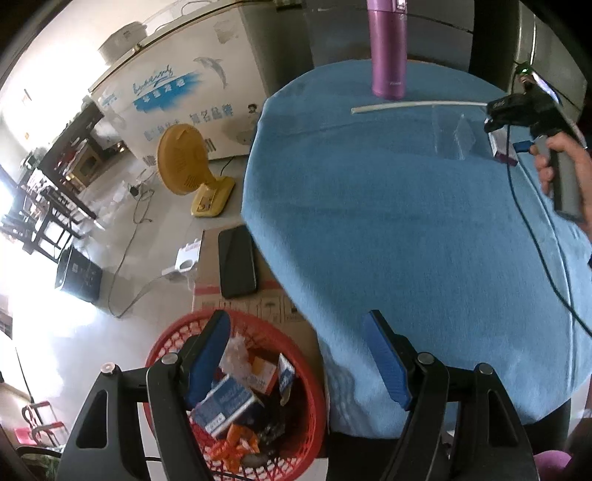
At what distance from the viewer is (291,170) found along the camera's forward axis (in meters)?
0.251

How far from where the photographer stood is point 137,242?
3.639 feet

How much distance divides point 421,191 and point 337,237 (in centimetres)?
11.0

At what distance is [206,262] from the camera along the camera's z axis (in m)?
0.432

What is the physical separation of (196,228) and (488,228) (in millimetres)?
1121

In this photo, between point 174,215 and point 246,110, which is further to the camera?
point 174,215

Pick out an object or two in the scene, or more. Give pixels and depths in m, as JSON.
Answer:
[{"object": "chest freezer", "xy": [177, 92], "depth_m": 0.762}, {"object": "blue-clothed table", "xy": [389, 221], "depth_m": 0.201}, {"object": "red basket", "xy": [236, 399], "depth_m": 0.240}, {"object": "yellow fan", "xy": [184, 162], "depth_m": 0.845}, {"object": "phone", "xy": [236, 266], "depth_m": 0.408}]

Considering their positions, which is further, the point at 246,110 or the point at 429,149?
the point at 246,110

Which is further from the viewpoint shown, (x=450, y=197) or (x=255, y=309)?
(x=255, y=309)

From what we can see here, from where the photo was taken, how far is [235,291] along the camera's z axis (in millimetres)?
385

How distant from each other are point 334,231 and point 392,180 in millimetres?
92

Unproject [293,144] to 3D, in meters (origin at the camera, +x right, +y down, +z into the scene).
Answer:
(-0.003, -0.144, 0.273)

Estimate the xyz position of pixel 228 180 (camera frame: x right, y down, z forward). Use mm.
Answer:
(-345, -378, 1096)

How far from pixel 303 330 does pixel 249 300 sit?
0.352ft

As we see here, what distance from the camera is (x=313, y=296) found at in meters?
0.188

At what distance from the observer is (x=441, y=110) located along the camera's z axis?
276mm

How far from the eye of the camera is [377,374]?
0.151 meters

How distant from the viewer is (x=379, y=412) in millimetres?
163
